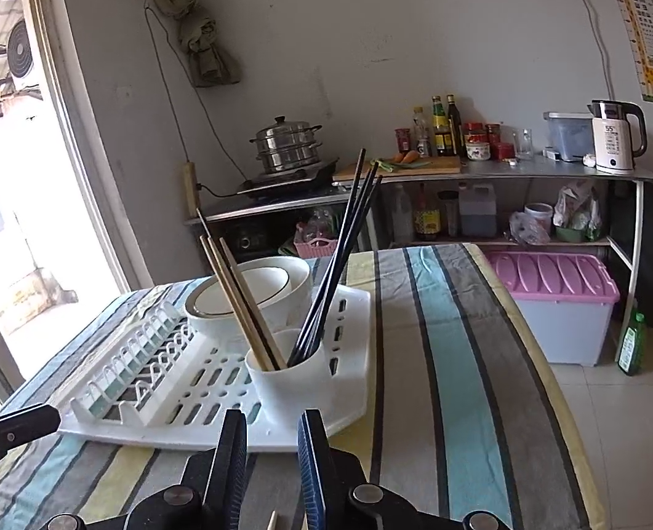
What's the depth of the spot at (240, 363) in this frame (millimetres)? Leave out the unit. 418
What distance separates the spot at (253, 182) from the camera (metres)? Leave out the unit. 1.432
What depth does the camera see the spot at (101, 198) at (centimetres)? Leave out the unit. 120.7
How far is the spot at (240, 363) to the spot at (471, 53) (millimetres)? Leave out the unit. 1548
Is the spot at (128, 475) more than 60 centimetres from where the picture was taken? nope
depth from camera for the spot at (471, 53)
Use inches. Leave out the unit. 52.4
